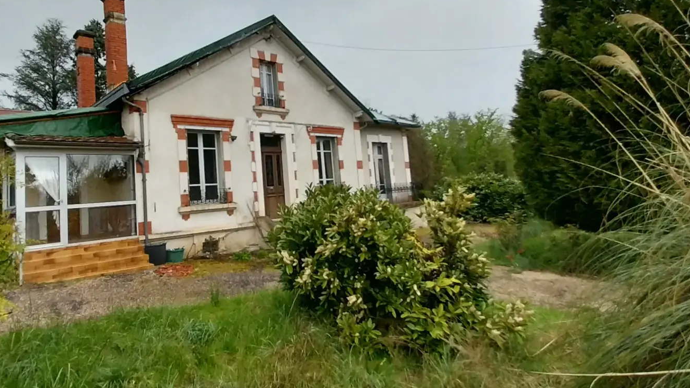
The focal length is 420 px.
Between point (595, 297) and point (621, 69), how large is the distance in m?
1.71

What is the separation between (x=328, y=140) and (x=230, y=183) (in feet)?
12.5

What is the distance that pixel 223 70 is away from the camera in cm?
987

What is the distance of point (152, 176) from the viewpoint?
335 inches

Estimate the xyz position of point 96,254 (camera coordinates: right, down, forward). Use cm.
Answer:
(-487, 119, 768)

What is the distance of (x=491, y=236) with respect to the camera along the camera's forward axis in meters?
11.0

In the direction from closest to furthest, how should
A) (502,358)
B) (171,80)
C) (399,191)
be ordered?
(502,358) < (171,80) < (399,191)

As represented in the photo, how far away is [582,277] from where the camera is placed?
21.3 feet

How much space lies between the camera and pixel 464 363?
3.01 m

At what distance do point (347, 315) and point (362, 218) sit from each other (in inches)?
30.9

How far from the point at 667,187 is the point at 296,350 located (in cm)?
279

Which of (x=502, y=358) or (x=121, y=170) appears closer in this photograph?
(x=502, y=358)

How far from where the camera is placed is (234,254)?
9.52 m

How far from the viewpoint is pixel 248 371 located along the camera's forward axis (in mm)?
2864

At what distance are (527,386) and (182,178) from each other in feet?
26.1

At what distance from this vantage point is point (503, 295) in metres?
5.71

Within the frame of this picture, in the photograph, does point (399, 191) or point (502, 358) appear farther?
point (399, 191)

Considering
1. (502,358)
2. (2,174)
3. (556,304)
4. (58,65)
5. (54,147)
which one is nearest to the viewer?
(2,174)

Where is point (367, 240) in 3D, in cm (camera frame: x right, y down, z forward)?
(16, 38, 364)

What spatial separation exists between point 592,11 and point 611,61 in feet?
12.7

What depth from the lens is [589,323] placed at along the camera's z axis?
3172mm

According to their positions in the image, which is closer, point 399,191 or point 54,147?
point 54,147

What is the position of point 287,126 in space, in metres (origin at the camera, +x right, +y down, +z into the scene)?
(-1.62, -1.83, 11.15)
